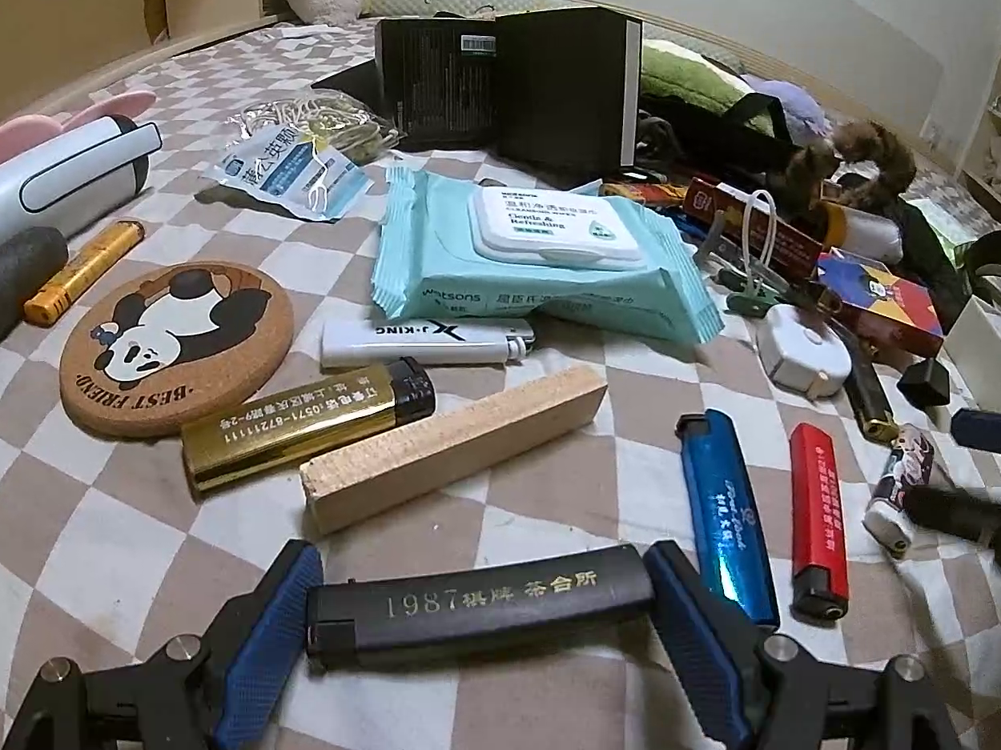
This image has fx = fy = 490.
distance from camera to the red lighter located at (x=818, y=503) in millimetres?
134 mm
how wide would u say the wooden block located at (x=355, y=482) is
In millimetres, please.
19 mm
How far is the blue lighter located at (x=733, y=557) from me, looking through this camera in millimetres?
122 mm
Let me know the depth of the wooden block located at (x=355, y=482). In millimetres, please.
114 mm
